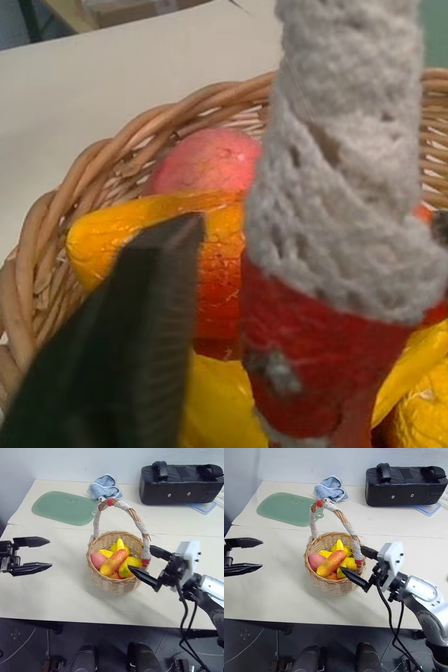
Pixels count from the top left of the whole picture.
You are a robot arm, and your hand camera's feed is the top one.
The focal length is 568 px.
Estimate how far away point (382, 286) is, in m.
0.063
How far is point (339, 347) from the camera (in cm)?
6.6
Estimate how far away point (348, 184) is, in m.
0.061
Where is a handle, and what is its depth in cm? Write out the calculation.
Location: (350, 136)
Edge pixels: (249, 193), (420, 193)
Apparent span = 420 - 249 = 171 px
Actual span ~ 1.9 cm
Depth = focal length * actual span / apparent span = 568 * 1.9 / 171 = 6.3 cm
